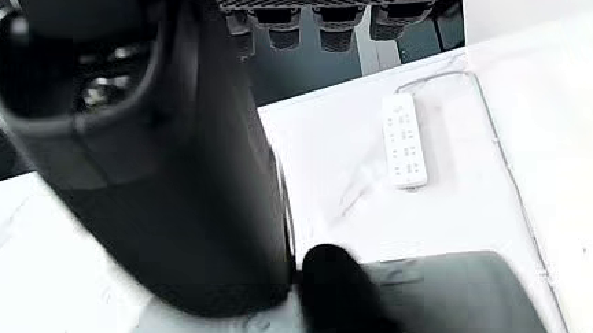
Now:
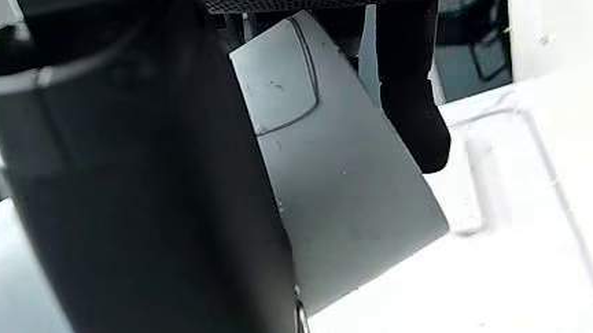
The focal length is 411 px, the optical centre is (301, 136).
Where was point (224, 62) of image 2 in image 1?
on the gripper
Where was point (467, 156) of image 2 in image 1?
[416, 115]
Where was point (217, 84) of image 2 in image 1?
on the gripper
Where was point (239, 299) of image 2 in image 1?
on the gripper
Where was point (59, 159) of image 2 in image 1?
on the gripper
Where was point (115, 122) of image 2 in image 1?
on the gripper
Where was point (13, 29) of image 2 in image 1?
on the gripper
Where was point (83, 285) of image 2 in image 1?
on the gripper
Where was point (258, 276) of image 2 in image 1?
on the gripper
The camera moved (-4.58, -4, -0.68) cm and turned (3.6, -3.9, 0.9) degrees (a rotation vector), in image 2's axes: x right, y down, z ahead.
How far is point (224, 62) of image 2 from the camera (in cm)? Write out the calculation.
In image 1: it moves with the camera, so can't triangulate
Estimated depth ≈ 6.4 cm
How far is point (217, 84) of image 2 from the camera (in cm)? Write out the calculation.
In image 1: it moves with the camera, so can't triangulate
Estimated depth ≈ 6.0 cm
